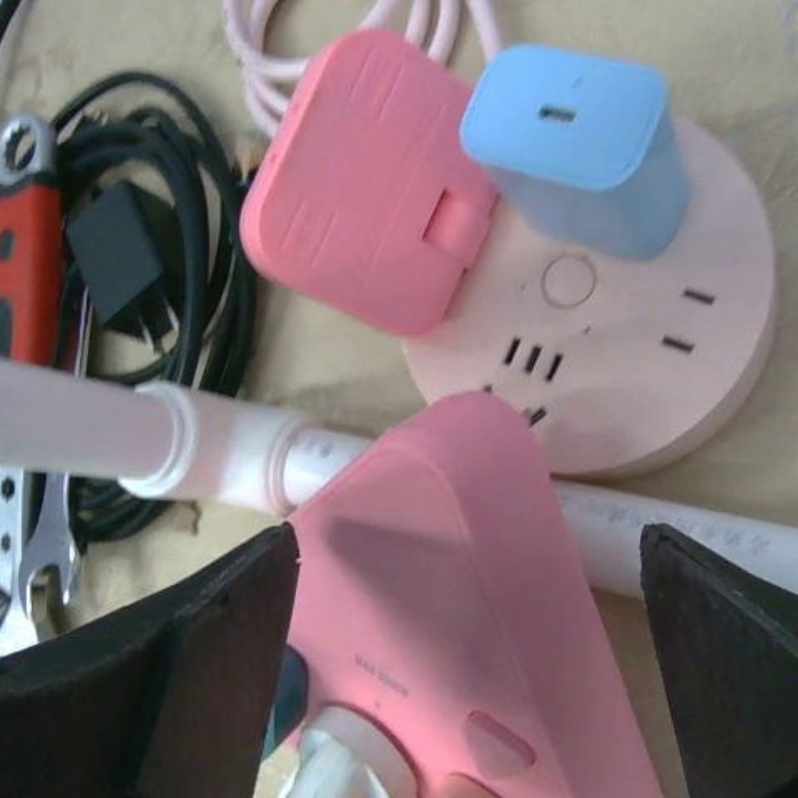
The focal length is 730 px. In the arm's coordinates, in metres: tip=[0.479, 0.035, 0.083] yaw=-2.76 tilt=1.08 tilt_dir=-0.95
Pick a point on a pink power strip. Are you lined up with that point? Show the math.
Pink power strip: pixel (492, 665)
Where the gripper would land, going straight down: (469, 536)
Error right in the picture ≈ 0.003 m
Error up in the picture ≈ -0.026 m
Picture right, in the arm's axes = (cos(yaw), sin(yaw)) = (cos(-2.76), sin(-2.76)) = (-0.928, -0.372)
Picture up, in the arm's axes = (-sin(yaw), cos(yaw)) = (0.372, -0.928)
Move = error right × picture right + error up × picture up = 0.003 × (-0.928, -0.372) + (-0.026) × (0.372, -0.928) = (-0.012, 0.023) m
New position = tip + move = (0.479, 0.035) + (-0.012, 0.023) = (0.467, 0.058) m
Distance to move = √((-0.012)² + 0.023²) = 0.026 m
Lined up (within 0.02 m)? 0.026 ≥ 0.02, so no
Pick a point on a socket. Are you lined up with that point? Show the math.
Socket: pixel (627, 333)
Where the gripper would land, going straight down: (469, 536)
Error right in the picture ≈ 0.027 m
Error up in the picture ≈ 0.051 m
Picture right, in the arm's axes = (cos(yaw), sin(yaw)) = (cos(-2.76), sin(-2.76)) = (-0.928, -0.372)
Picture up, in the arm's axes = (-sin(yaw), cos(yaw)) = (0.372, -0.928)
Move = error right × picture right + error up × picture up = 0.027 × (-0.928, -0.372) + 0.051 × (0.372, -0.928) = (-0.006, -0.057) m
New position = tip + move = (0.479, 0.035) + (-0.006, -0.057) = (0.473, -0.022) m
Distance to move = √((-0.006)² + (-0.057)²) = 0.057 m
Lined up (within 0.02 m)? 0.057 ≥ 0.02, so no
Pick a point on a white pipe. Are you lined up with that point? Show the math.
White pipe: pixel (793, 557)
Where the gripper would land, going straight down: (469, 536)
Error right in the picture ≈ 0.061 m
Error up in the picture ≈ -0.004 m
Picture right, in the arm's axes = (cos(yaw), sin(yaw)) = (cos(-2.76), sin(-2.76)) = (-0.928, -0.372)
Picture up, in the arm's axes = (-sin(yaw), cos(yaw)) = (0.372, -0.928)
Move = error right × picture right + error up × picture up = 0.061 × (-0.928, -0.372) + (-0.004) × (0.372, -0.928) = (-0.058, -0.019) m
New position = tip + move = (0.479, 0.035) + (-0.058, -0.019) = (0.421, 0.016) m
Distance to move = √((-0.058)² + (-0.019)²) = 0.061 m
Lined up (within 0.02 m)? 0.061 ≥ 0.02, so no
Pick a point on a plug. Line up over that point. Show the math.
Plug: pixel (574, 140)
Where the gripper would land, going straight down: (469, 536)
Error right in the picture ≈ 0.027 m
Error up in the picture ≈ 0.079 m
Picture right, in the arm's axes = (cos(yaw), sin(yaw)) = (cos(-2.76), sin(-2.76)) = (-0.928, -0.372)
Picture up, in the arm's axes = (-sin(yaw), cos(yaw)) = (0.372, -0.928)
Move = error right × picture right + error up × picture up = 0.027 × (-0.928, -0.372) + 0.079 × (0.372, -0.928) = (0.004, -0.083) m
New position = tip + move = (0.479, 0.035) + (0.004, -0.083) = (0.483, -0.048) m
Distance to move = √(0.004² + (-0.083)²) = 0.083 m
Lined up before the move (within 0.02 m)? 0.083 ≥ 0.02, so no
